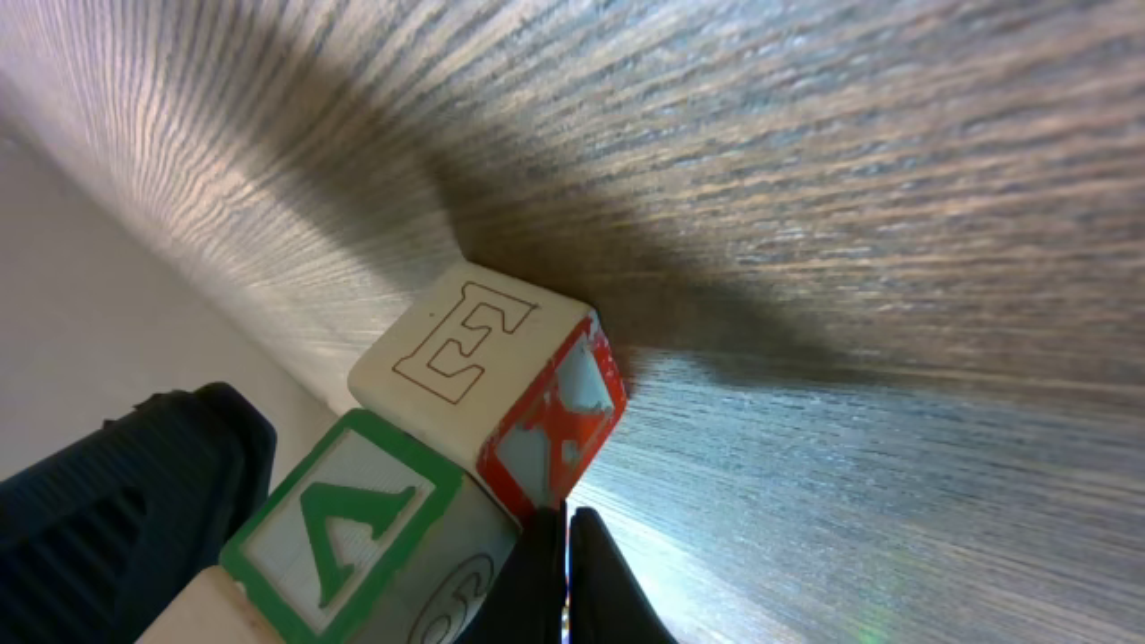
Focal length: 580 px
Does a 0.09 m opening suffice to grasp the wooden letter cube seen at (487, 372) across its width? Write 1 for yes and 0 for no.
1
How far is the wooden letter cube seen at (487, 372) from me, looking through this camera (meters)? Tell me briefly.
Roughly 0.083 m.
